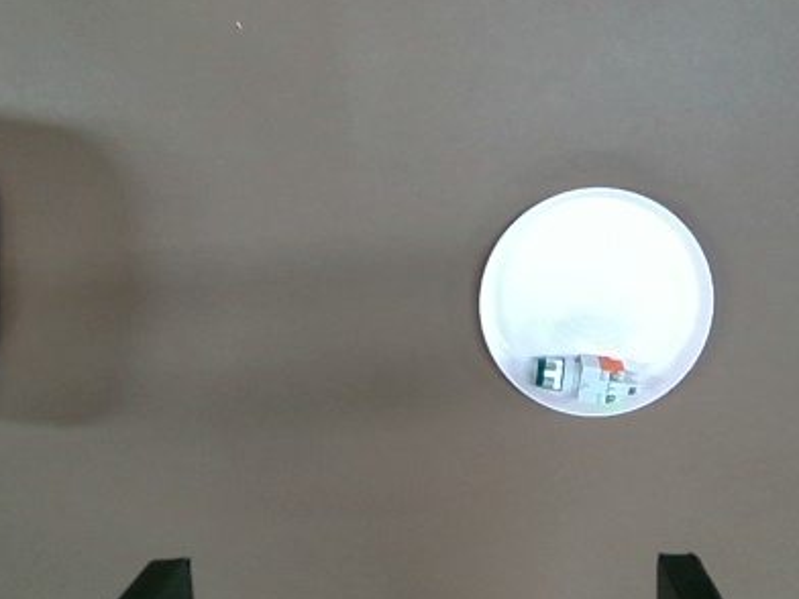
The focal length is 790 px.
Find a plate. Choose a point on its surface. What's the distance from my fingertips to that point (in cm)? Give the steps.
Where the fingertips would meet: at (425, 571), depth ~ 16.4 cm
Plate: at (598, 271), depth ~ 63.0 cm
Forward = object depth - fingertip depth = 63.0 - 16.4 = 46.6 cm
Right of the fingertips ~ 10.7 cm
Down from the fingertips ~ -7.0 cm
Total distance = sqrt(forward**2 + right**2 + down**2) = sqrt(46.6**2 + 10.7**2 + (-7.0)**2) = 48.3 cm
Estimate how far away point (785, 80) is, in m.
0.60
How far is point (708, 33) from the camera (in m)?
0.60
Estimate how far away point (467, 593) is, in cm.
68.9
